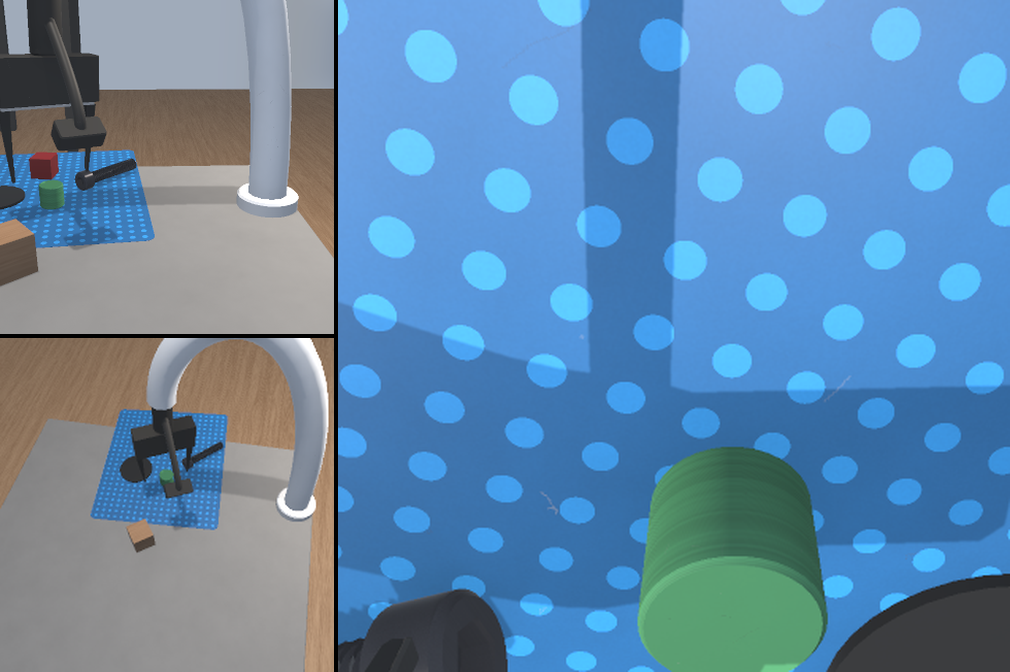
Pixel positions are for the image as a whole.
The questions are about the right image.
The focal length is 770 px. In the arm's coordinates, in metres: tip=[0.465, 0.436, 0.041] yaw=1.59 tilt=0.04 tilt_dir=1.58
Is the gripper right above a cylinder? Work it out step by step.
Cylinder: pixel (732, 570)
Spot straight below the gripper: (747, 436)
Offset right in the picture ≈ -0.004 m
Offset up in the picture ≈ -0.003 m
Picture right, in the arm's axes = (cos(yaw), sin(yaw)) = (cos(1.59), sin(1.59)) = (-0.019, 1.000)
Picture up, in the arm's axes = (-sin(yaw), cos(yaw)) = (-1.000, -0.019)
Move = offset right · picture right + offset up · picture up = -0.004 · (-0.019, 1.000) + (-0.003) · (-1.000, -0.019) = (0.003, -0.004) m
Goal = tip + move = (0.465, 0.436) + (0.003, -0.004) = (0.468, 0.432) m
Length of the move = √(0.003² + (-0.004)²) = 0.005 m
Lined up (within 0.02 m)? 0.005 < 0.02, so yes
